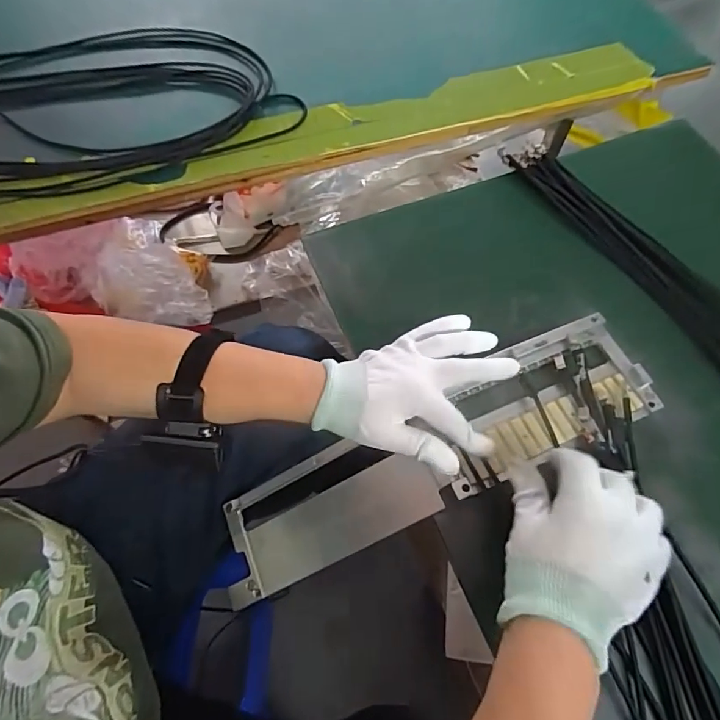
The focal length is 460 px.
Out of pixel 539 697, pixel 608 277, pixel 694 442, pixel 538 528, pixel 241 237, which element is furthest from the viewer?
pixel 241 237

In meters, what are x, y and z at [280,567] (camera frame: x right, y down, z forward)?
(-0.067, 0.176, 0.393)

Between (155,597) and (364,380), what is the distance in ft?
1.051

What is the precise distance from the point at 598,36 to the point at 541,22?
8.5 cm

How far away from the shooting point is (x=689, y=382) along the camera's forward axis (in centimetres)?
41.5

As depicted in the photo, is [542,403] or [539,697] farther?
[542,403]

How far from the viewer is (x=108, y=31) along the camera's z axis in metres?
0.623

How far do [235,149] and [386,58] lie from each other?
33.3 cm

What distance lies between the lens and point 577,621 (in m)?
0.255

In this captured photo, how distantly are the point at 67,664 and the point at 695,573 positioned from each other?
0.441m

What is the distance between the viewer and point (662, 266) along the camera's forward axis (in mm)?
462

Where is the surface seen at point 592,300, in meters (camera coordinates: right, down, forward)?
(0.230, -0.059, 0.459)

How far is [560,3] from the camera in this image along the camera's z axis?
0.683 metres

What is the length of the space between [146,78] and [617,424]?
65.9 cm

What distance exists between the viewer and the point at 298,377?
0.370m

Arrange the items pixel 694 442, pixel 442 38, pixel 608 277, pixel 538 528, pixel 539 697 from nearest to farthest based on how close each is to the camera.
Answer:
1. pixel 539 697
2. pixel 538 528
3. pixel 694 442
4. pixel 608 277
5. pixel 442 38

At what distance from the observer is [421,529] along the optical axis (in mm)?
1020

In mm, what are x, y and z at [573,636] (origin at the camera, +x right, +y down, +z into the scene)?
(117, 152, 254)

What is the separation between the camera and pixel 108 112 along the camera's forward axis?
0.569 meters

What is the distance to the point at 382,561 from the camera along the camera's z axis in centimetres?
100.6

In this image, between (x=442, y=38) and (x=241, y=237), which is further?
(x=241, y=237)

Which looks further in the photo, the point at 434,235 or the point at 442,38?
the point at 442,38

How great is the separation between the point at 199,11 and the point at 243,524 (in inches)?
26.75
